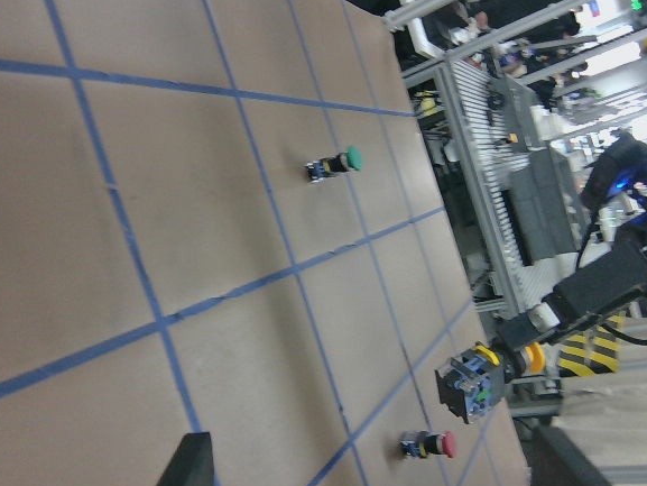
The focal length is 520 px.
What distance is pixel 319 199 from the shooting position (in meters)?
0.79

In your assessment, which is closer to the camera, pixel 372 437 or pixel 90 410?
pixel 90 410

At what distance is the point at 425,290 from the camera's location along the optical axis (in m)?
1.06

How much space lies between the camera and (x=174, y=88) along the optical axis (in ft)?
1.91

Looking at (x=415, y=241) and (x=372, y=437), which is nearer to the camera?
(x=372, y=437)

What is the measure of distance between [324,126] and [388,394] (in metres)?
0.45

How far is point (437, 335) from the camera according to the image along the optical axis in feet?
3.47

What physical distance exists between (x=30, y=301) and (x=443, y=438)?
24.10 inches

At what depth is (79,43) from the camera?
0.49 metres

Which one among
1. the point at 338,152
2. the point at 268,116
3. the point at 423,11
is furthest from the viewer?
the point at 423,11

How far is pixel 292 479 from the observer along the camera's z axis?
587 millimetres

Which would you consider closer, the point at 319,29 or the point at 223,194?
the point at 223,194

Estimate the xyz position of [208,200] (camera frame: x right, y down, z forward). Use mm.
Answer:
(-129, -48, 583)

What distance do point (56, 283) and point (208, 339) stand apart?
6.51 inches

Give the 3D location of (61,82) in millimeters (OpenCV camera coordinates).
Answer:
(-230, -141, 460)

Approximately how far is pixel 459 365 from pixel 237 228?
30.1cm

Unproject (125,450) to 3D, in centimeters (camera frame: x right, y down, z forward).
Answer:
(-16.3, 17.0, 42.5)

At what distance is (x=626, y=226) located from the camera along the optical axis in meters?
0.41

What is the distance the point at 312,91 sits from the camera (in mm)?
853

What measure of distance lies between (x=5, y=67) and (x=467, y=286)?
3.626 feet

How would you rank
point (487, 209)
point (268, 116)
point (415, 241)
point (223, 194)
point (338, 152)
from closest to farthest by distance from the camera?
point (223, 194), point (268, 116), point (338, 152), point (415, 241), point (487, 209)

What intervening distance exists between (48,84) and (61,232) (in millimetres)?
131

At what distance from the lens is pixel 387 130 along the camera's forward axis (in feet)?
3.59
